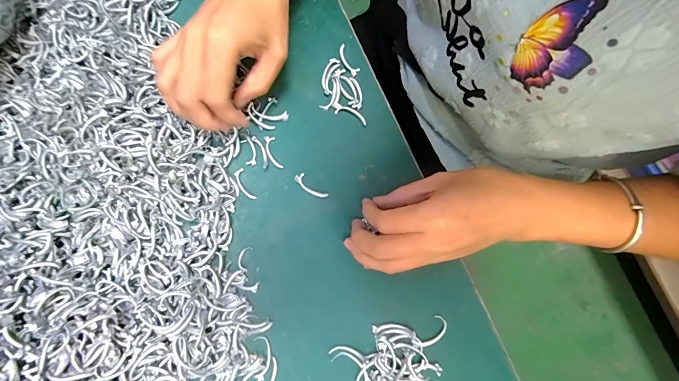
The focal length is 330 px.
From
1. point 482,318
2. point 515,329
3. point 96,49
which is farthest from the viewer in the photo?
point 515,329

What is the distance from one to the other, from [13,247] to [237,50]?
23.4 cm

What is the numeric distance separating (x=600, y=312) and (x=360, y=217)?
99.5 centimetres

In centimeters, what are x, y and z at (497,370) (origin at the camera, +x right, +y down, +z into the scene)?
(12.0, 13.7, 25.5)

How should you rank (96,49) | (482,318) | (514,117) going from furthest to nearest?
(96,49) > (482,318) > (514,117)

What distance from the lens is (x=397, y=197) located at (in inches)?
10.44

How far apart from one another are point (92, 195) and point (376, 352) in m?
0.267

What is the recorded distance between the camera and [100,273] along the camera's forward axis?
0.271 metres

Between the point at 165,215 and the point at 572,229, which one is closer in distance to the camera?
the point at 572,229

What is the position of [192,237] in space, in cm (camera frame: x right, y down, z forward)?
(-12.1, 3.9, 27.6)

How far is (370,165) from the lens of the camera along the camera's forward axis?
0.288m

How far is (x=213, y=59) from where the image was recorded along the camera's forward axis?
0.223 meters

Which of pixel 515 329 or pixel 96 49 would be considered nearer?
pixel 96 49

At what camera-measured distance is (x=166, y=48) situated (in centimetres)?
24.3

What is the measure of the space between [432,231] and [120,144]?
0.824 ft

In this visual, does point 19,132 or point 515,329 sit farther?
point 515,329

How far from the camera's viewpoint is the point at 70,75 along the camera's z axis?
0.913 ft

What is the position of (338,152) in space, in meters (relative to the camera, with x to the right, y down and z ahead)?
(-0.001, -0.033, 0.291)

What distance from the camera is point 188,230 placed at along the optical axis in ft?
0.908

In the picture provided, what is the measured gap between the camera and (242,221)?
28.3 cm

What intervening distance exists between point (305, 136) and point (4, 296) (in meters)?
0.252

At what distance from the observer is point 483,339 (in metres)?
0.258

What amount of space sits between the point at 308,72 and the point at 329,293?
7.63 inches
